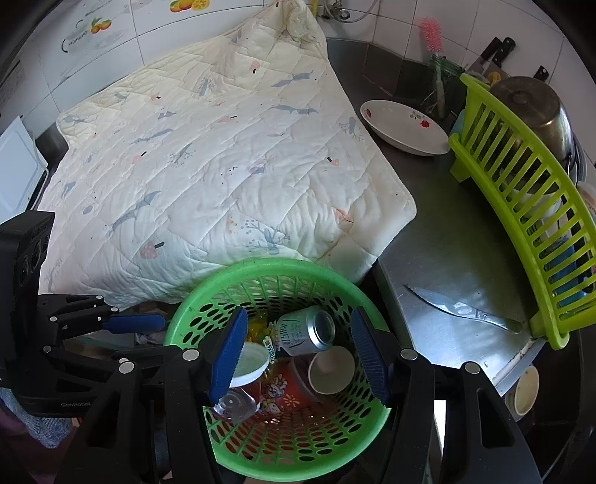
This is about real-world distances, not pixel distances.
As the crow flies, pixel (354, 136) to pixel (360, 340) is 0.331 m.
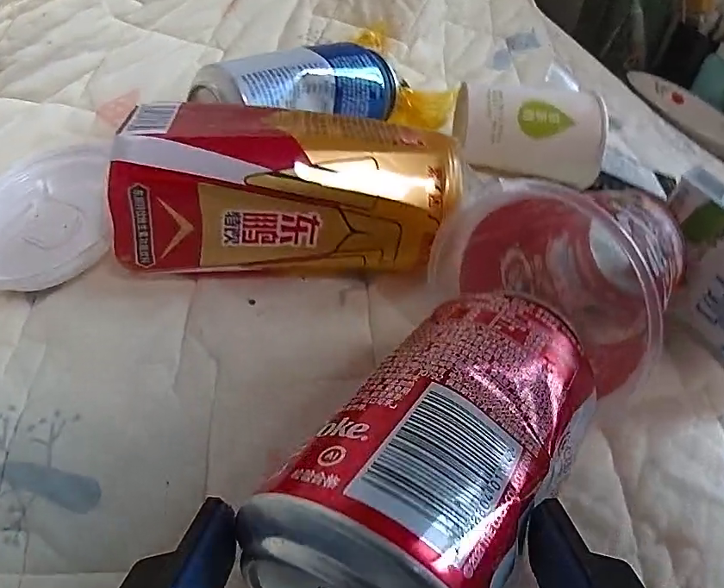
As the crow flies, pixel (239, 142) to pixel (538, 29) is 0.423 m.
